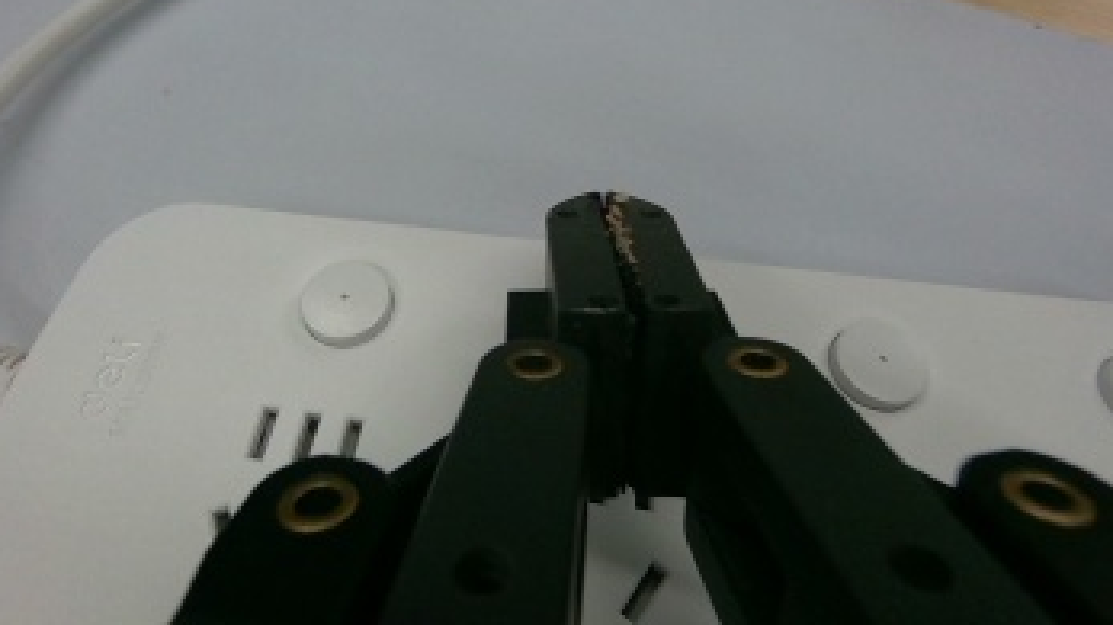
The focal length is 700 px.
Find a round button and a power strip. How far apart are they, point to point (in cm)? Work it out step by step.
Round button: pixel (348, 293), depth ≈ 11.2 cm
Power strip: pixel (264, 338), depth ≈ 11.0 cm
Offset across the image ≈ 1.4 cm
Depth offset = 11.2 − 11.0 = 0.2 cm
Total distance = √(offset across the image² + depth offset²) = √(1.4² + 0.2²) = 1.4 cm
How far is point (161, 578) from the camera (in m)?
0.090
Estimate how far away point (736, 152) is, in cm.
17.7
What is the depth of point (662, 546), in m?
0.085
